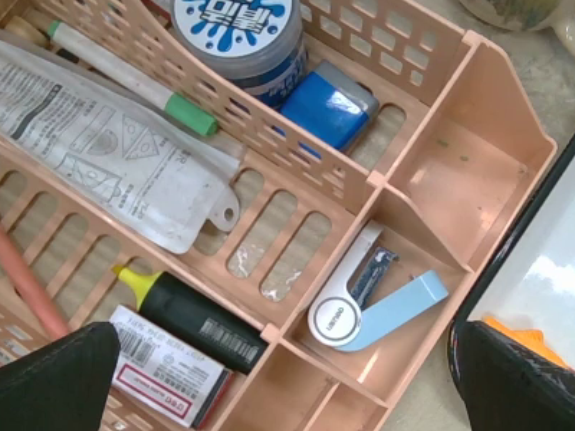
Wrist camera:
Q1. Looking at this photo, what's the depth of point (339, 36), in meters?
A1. About 0.327m

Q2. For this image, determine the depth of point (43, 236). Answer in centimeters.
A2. About 33.6cm

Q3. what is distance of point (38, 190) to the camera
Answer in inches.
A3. About 13.5in

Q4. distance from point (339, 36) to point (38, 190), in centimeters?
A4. About 20.1cm

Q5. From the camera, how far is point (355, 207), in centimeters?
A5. About 30.5cm

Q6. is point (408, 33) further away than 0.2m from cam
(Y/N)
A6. Y

